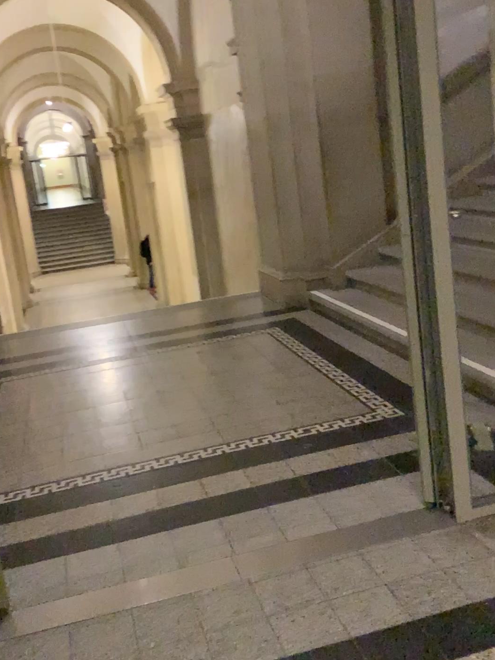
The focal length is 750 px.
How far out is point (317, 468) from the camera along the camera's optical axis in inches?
133

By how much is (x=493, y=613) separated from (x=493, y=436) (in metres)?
1.17

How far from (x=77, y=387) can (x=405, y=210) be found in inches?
114

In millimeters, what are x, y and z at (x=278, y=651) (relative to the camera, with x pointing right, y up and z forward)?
(88, -913, 2209)

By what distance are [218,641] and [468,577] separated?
816 millimetres

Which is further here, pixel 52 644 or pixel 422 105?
pixel 422 105

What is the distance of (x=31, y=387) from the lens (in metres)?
5.00

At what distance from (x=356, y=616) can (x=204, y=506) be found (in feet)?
3.18

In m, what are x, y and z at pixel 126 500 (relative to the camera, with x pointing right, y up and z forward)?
(-0.52, -0.73, 3.28)

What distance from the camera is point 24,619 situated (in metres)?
2.54

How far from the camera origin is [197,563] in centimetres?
274

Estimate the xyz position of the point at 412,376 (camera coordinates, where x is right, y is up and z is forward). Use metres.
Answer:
(0.62, -0.17, 2.82)

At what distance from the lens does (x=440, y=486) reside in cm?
289

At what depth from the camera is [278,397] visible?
4.34 metres

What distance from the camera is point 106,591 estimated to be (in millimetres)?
2633

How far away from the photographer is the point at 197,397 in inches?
177

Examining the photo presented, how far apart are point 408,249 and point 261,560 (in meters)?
1.22

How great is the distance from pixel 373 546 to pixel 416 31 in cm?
177

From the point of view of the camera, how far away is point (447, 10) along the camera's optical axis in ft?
9.84
